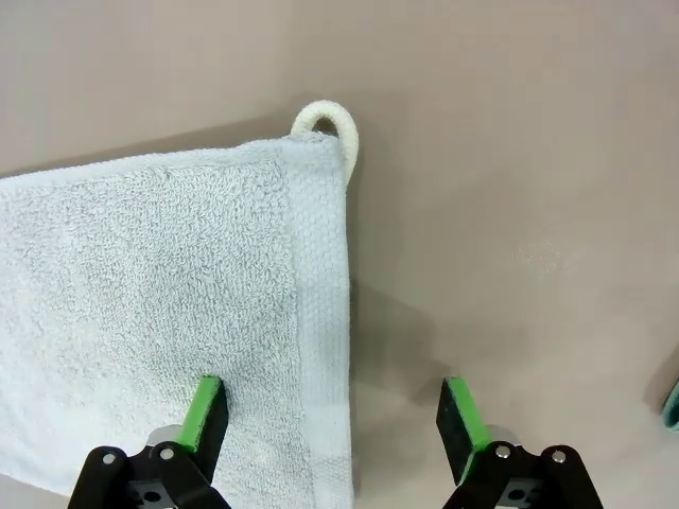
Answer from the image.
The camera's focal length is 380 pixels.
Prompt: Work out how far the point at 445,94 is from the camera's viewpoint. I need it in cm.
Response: 10 centimeters

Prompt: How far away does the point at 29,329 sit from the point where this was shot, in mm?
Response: 129 millimeters

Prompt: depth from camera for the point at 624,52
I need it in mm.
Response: 94 millimeters

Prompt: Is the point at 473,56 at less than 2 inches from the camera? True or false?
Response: false

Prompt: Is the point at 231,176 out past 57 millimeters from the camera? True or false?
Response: true

